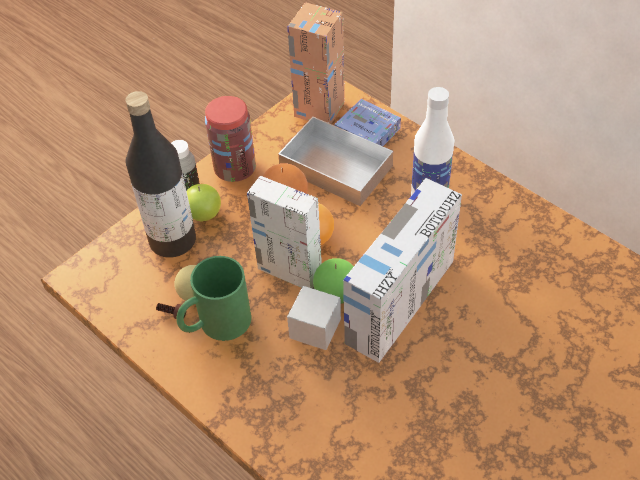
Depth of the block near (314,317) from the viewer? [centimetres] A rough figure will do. 129 cm
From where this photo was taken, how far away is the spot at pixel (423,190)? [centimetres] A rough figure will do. 130 cm
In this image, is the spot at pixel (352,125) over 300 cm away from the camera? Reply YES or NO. NO
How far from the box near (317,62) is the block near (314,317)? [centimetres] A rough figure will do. 45 cm
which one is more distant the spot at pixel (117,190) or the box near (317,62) the spot at pixel (117,190)
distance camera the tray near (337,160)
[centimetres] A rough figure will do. 156 cm
